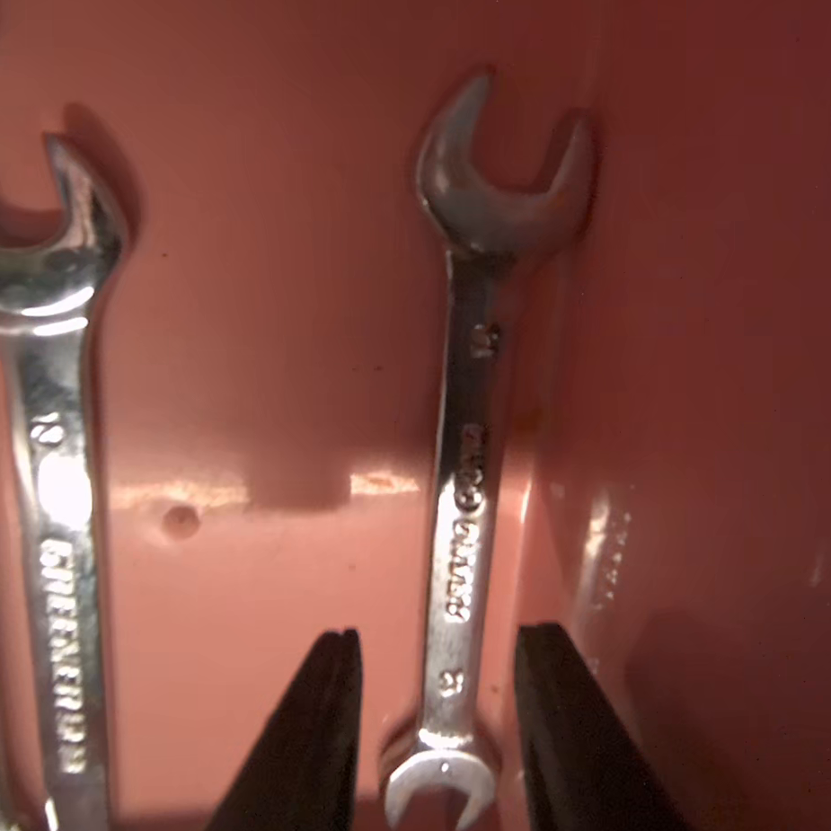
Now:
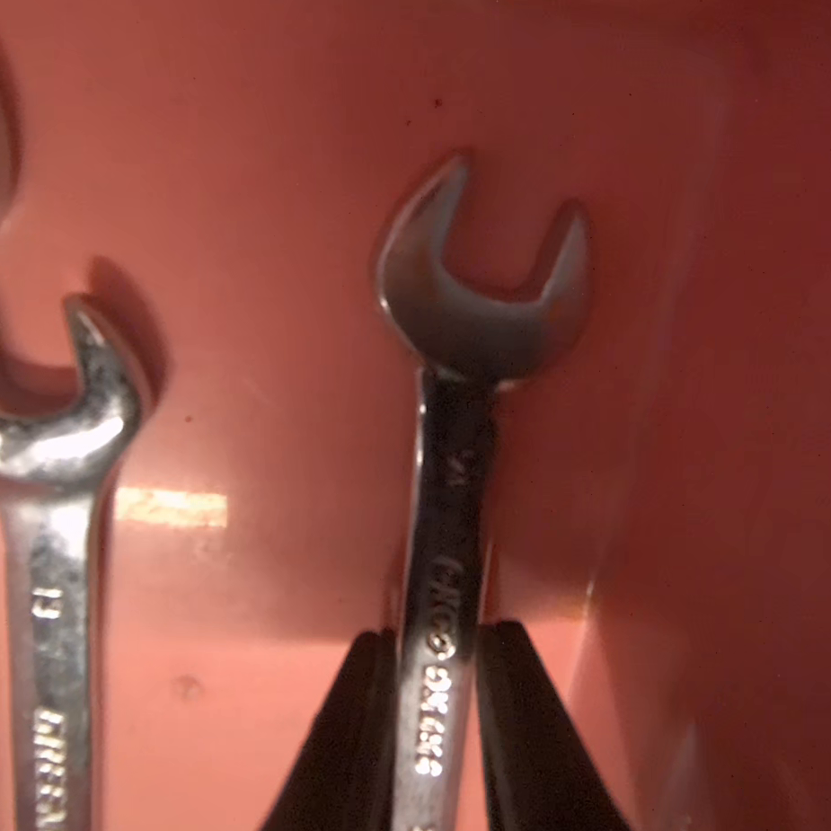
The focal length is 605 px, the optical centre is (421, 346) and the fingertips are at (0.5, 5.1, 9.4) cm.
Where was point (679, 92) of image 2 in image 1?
out of view
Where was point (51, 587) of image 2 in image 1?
[49, 415]
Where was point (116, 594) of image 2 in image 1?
[111, 428]
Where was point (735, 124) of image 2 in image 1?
out of view
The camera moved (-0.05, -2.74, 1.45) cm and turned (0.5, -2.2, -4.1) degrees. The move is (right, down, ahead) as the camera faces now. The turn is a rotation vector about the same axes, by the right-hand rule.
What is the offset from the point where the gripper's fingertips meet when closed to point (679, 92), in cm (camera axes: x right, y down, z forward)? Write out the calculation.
Match in image 1: out of view, so can't triangulate
Depth ~ 7.9 cm
Right of the camera ~ 3.4 cm
Down from the camera ~ -3.1 cm
Offset = (right, down, depth) - fingertips = (3.4, -3.1, 7.9) - (0.5, 5.1, 9.4) = (2.9, -8.2, -1.5) cm
Would closing now pinch that exact spot? no
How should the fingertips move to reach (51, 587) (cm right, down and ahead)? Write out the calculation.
Match in image 1: (49, 415)
Lens distortion: small
With the camera's turn undone = (49, 415) rotated by (-0.5, 2.2, 4.1) degrees = (76, 393)
Parallax in y = 393 - 587 = -194 px
Pixels from centre = 393 - 346 = 47 px
Depth = (focal length * move down - pixels from centre * move ahead) / parallax = (605 * (-2.74) - 47 * 1.45) / (-194) = (-1657.7 - 68.15) / (-194) = -1725.85 / (-194) = 8.9 cm
Right of the camera ~ -5.5 cm
Down from the camera ~ 3.3 cm
Offset = (right, down, depth) - fingertips = (-5.5, 3.3, 8.9) - (0.5, 5.1, 9.4) = (-6.0, -1.8, -0.5) cm
Would closing now pinch that exact spot? no
